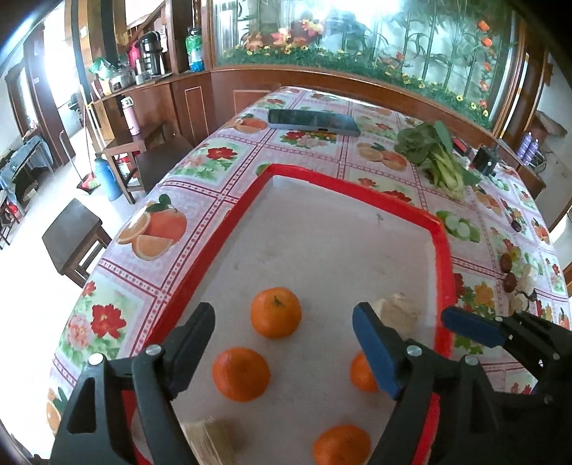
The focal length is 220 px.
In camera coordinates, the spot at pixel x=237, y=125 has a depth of 32.8 centimetres.
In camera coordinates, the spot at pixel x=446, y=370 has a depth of 6.4 centimetres.
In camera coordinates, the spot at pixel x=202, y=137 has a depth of 122.8 centimetres.
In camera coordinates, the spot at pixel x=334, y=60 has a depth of 81.7 centimetres.
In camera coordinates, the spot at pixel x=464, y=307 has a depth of 16.3 centimetres.
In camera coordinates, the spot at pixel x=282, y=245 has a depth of 19.6 centimetres.
